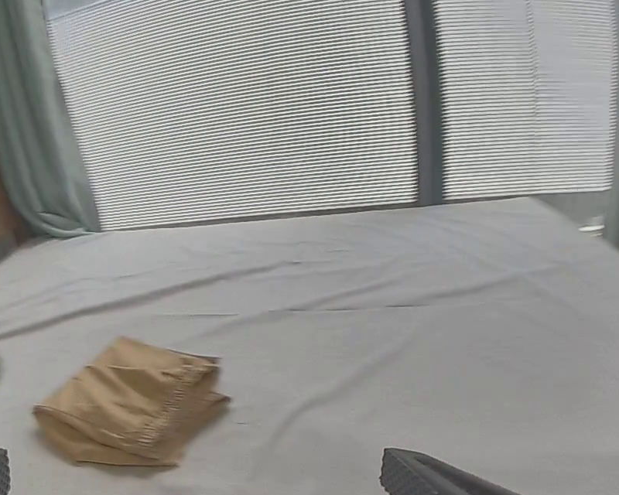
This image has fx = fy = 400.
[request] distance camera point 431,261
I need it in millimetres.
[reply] 985
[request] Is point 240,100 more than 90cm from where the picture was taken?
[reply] Yep.
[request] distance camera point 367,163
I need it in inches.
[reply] 60.4
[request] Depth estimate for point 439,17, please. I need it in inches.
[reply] 50.1
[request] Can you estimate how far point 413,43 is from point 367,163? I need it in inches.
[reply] 18.1
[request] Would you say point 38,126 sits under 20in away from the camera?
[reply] Nope.
